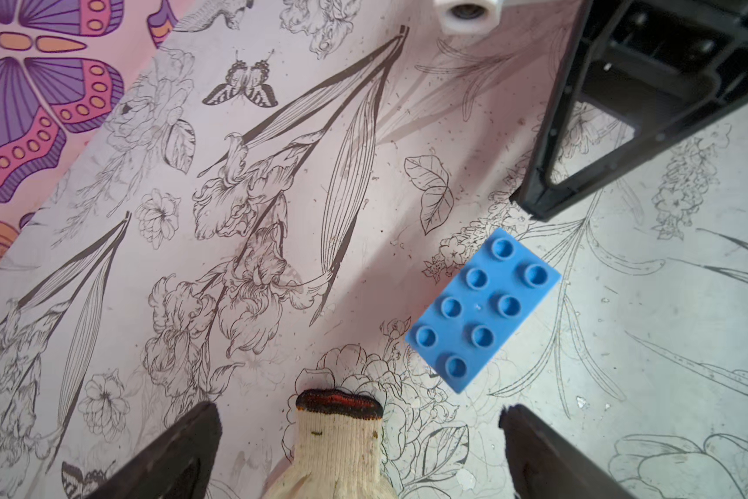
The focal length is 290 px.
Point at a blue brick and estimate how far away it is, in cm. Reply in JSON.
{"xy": [503, 283], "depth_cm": 12.6}
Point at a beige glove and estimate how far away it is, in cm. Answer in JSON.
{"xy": [331, 486], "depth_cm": 21.1}
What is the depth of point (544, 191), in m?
0.137
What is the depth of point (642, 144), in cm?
11.4
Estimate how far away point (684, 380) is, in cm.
18.1
